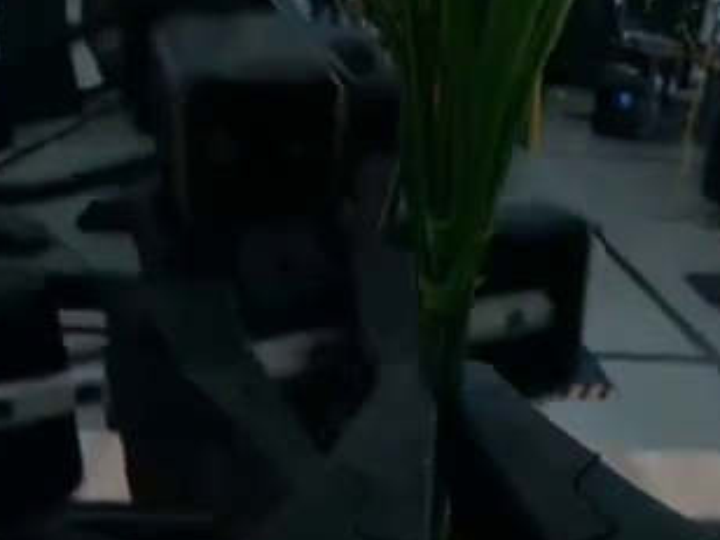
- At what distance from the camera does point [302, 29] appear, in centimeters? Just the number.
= 21.6
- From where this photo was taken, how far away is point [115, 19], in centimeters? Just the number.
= 23.9
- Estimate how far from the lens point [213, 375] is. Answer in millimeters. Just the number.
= 166
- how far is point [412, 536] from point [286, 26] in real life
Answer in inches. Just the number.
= 7.2
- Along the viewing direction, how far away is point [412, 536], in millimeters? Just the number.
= 61
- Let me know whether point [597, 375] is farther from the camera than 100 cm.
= Yes.
